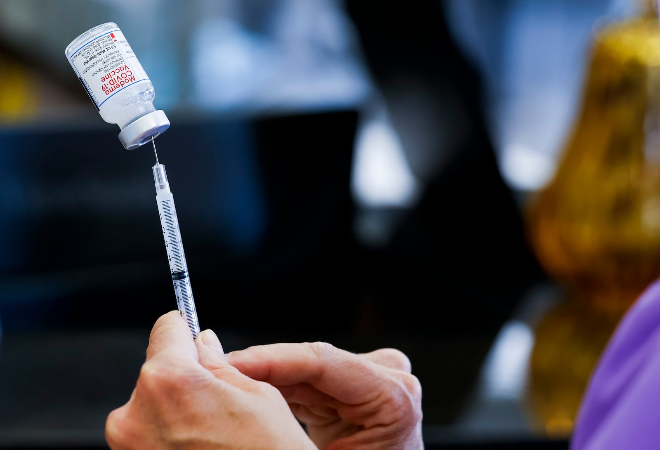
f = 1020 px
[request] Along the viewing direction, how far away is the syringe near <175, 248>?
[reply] 419 millimetres
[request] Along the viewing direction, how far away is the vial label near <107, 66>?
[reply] 377 millimetres
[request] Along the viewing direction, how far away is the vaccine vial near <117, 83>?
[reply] 379 millimetres
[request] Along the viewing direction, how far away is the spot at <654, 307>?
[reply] 521 millimetres
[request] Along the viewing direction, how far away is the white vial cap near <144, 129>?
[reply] 386 millimetres
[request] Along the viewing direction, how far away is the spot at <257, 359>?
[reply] 395 millimetres
